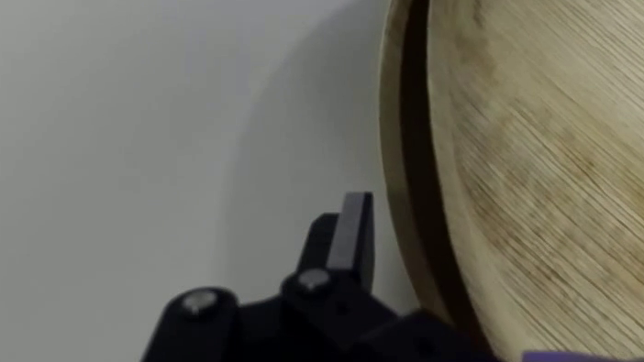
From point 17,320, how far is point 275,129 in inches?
3.56

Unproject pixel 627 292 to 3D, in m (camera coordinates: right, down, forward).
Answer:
(0.110, 0.041, 0.216)

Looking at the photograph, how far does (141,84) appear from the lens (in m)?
0.206

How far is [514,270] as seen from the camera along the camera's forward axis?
194 millimetres

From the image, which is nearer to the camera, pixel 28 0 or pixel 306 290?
pixel 306 290

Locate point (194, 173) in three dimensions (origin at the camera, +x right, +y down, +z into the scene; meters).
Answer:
(-0.039, -0.003, 0.204)

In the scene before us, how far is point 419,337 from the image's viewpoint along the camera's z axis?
9.5cm

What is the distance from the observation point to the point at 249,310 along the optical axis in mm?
122

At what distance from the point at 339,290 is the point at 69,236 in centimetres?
10.3

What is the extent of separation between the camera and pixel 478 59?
0.686 feet

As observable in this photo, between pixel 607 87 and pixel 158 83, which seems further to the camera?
pixel 607 87

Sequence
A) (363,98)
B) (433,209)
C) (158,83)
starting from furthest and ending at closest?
(363,98) > (158,83) > (433,209)

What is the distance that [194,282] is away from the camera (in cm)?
19.5

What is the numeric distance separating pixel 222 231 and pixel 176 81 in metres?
0.051

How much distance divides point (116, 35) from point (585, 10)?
7.19 inches

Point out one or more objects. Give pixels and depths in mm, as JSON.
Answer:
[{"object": "brown plate", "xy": [619, 131], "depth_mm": 236}]

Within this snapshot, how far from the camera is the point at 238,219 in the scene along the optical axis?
204mm

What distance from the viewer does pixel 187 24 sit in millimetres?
218
